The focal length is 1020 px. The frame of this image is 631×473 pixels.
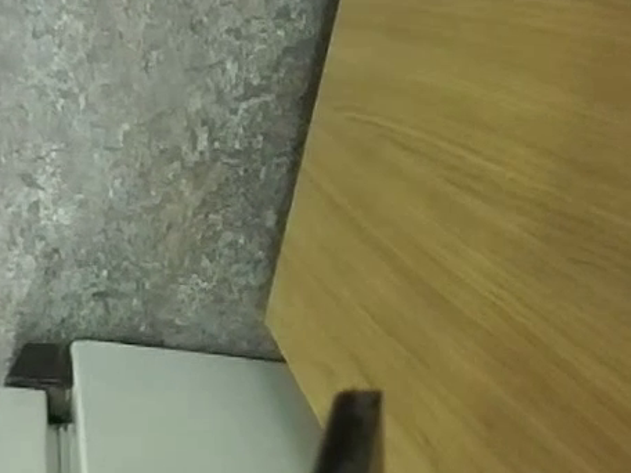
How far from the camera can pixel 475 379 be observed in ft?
1.464

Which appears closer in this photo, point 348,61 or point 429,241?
point 429,241

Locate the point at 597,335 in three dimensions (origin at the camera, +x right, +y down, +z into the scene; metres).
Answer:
(0.102, 0.036, 0.358)

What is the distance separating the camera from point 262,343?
0.970m

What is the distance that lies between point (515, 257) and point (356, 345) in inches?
7.81

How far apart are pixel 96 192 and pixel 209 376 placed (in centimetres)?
18.4

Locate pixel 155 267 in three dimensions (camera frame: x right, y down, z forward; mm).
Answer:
(-139, 29, 931)

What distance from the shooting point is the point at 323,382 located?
2.168 feet

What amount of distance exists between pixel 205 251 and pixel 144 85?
0.155m

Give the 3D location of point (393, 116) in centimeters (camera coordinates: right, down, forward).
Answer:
(4.8, -7.2, 61.2)

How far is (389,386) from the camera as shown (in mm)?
549

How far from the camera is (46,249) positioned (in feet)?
2.977

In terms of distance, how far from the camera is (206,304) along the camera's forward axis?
0.950 m

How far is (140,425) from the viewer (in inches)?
31.01

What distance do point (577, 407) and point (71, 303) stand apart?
64.0 cm

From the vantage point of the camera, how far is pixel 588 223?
0.377m

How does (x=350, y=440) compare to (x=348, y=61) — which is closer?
(x=350, y=440)

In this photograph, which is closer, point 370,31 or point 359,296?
point 359,296

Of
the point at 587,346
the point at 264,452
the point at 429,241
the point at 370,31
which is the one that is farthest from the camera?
the point at 264,452

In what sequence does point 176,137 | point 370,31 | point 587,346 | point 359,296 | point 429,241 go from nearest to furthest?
1. point 587,346
2. point 429,241
3. point 359,296
4. point 370,31
5. point 176,137

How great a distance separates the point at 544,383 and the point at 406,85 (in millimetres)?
258

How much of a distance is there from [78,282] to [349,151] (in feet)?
1.113

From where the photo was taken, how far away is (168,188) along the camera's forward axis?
0.915m
